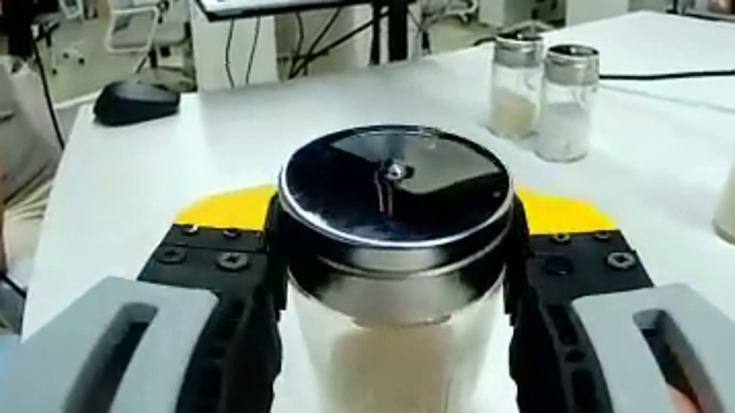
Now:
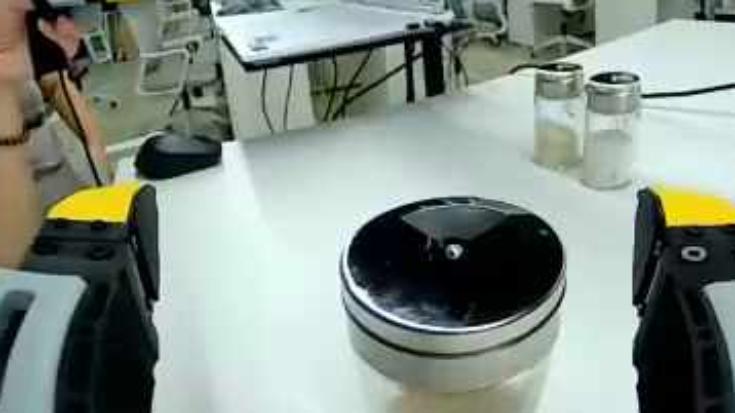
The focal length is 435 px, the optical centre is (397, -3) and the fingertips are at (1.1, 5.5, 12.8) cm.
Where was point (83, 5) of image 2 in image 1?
out of view
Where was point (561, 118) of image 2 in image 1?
[518, 87]
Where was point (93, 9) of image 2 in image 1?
out of view
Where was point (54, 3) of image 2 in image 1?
out of view
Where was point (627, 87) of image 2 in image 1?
[585, 60]
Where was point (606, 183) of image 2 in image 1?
[560, 156]
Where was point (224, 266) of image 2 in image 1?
[171, 207]
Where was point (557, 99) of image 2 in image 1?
[515, 68]
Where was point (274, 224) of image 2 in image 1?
[225, 168]
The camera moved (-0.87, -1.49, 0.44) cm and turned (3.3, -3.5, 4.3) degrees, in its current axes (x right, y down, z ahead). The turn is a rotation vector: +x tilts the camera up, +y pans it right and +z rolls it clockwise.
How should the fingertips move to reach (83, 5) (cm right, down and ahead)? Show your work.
In image 1: out of view, so can't triangulate
Depth ≈ 22.8 cm
Right of the camera ≈ -20.4 cm
Down from the camera ≈ 0.5 cm
Offset = (right, down, depth) − fingertips = (-20.4, 0.5, 22.8) − (1.1, 5.5, 12.8) = (-21.5, -5.0, 10.0) cm
Between the fingers? no
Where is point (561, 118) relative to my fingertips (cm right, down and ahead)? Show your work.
In image 1: (518, 87)
Lens distortion: too large to triangulate
Depth ≈ 34.2 cm
Right of the camera ≈ 14.0 cm
Down from the camera ≈ 10.3 cm
Offset = (right, down, depth) − fingertips = (14.0, 10.3, 34.2) − (1.1, 5.5, 12.8) = (12.9, 4.8, 21.4) cm
Between the fingers? no
